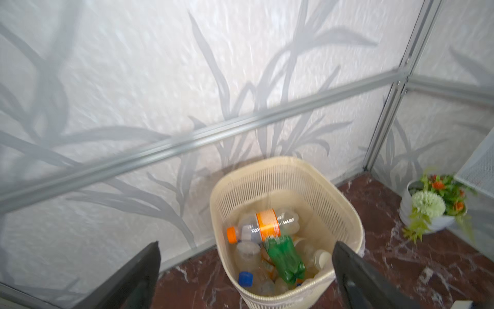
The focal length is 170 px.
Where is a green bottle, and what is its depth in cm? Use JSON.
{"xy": [284, 256], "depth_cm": 40.4}
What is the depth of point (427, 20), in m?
0.48
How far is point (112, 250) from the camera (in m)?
0.47
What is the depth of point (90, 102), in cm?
30.0
